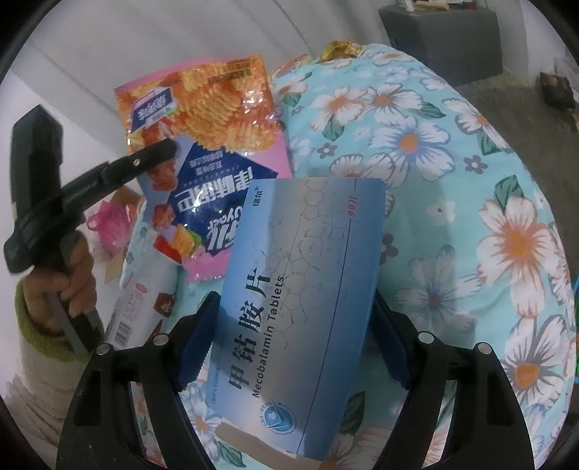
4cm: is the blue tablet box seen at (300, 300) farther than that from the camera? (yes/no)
Yes.

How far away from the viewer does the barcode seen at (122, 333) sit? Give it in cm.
Approximately 16.9cm.

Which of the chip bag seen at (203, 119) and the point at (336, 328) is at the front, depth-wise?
The point at (336, 328).

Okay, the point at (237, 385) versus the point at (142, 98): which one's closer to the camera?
The point at (237, 385).

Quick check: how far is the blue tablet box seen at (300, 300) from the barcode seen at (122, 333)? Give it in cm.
Approximately 21.8cm.

